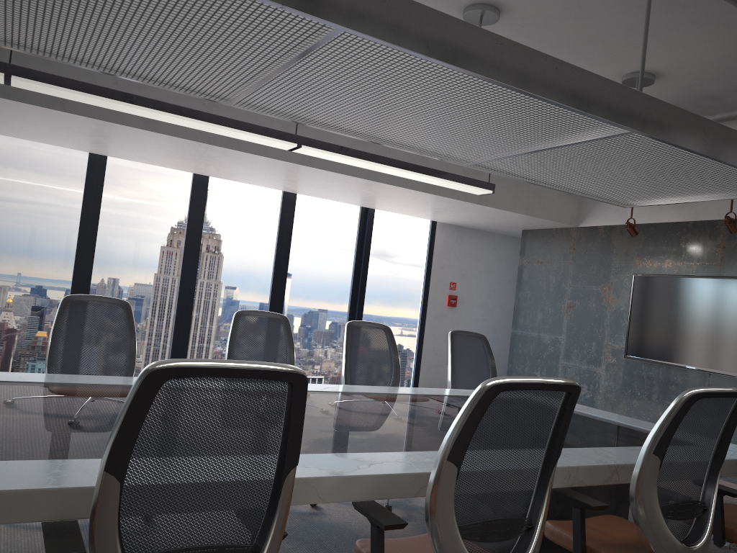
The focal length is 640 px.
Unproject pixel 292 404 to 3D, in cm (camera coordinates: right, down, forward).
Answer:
(-18, 31, 155)

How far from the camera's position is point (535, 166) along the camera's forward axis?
4.16m

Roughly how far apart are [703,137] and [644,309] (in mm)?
3940

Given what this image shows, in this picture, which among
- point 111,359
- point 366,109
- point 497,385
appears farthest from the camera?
point 111,359

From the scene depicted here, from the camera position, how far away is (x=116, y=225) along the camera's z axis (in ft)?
23.5

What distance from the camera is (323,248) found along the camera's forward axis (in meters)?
8.46

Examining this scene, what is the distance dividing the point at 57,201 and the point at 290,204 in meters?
2.70

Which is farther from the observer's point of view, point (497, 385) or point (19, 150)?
point (19, 150)

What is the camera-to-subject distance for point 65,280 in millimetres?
6932

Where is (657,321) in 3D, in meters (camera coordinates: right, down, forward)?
(3.07, 0.48, 6.79)

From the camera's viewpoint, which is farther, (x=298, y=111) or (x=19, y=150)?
(x=19, y=150)

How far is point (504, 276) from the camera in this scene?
9.91 meters

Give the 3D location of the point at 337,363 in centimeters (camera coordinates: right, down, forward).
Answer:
(-42, 117, 861)

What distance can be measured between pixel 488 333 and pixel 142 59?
7639 mm

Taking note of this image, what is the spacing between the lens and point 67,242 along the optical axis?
22.7 feet

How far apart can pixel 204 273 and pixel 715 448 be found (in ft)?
20.2

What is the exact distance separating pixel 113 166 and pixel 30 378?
14.8 feet

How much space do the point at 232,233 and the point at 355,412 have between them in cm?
500

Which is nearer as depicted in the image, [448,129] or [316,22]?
[316,22]

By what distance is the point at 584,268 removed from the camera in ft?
25.9

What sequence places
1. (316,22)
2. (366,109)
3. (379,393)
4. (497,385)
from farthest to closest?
(379,393), (366,109), (316,22), (497,385)

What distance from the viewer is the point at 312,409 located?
3.23m

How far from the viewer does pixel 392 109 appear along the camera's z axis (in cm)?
328
